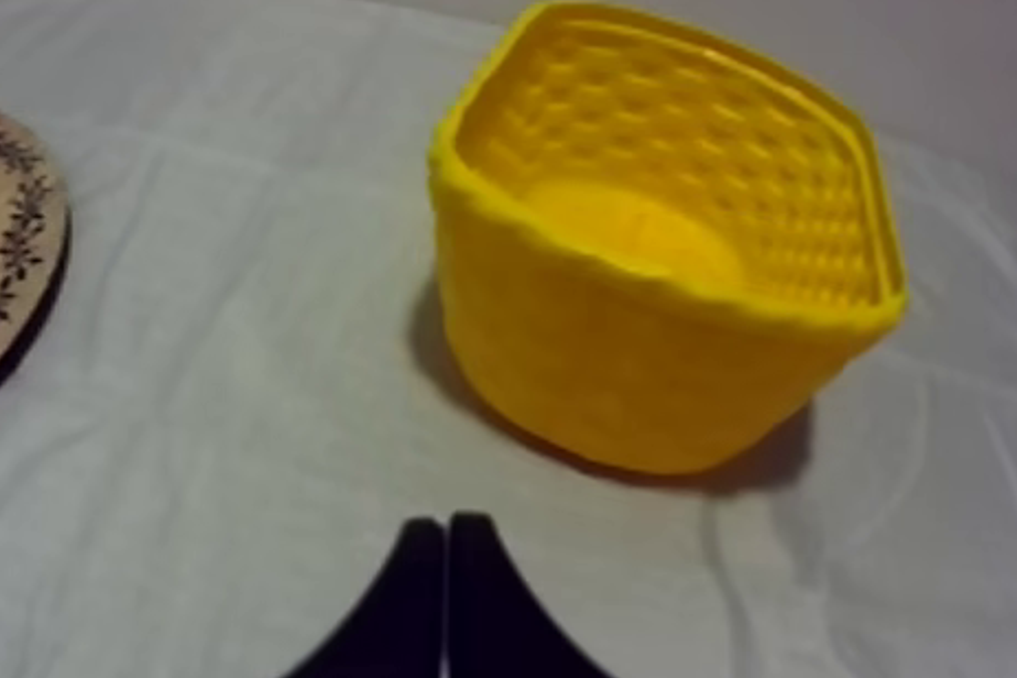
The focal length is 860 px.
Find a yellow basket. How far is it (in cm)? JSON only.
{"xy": [674, 278], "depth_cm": 25.7}
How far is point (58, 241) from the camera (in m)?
0.35
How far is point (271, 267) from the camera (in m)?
0.39
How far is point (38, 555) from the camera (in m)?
0.26
